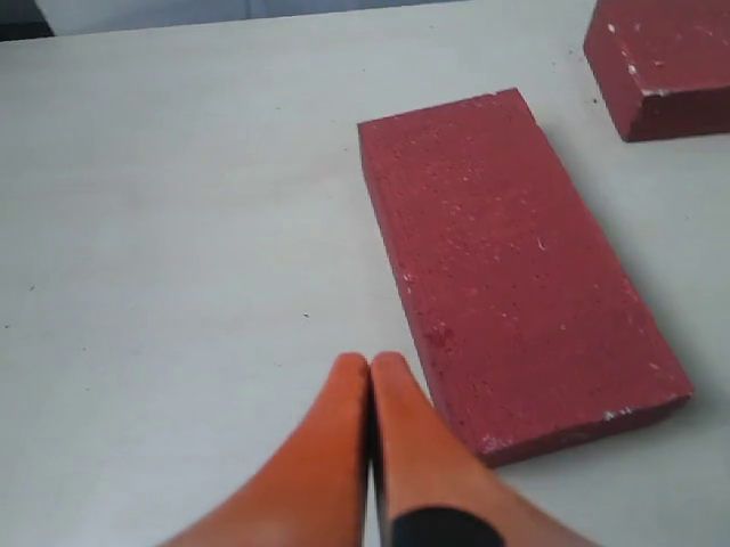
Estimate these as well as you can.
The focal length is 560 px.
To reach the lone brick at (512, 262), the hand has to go right.
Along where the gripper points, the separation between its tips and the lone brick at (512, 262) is 0.20 m.
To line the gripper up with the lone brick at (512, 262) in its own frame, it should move 0.08 m to the right and 0.05 m down.
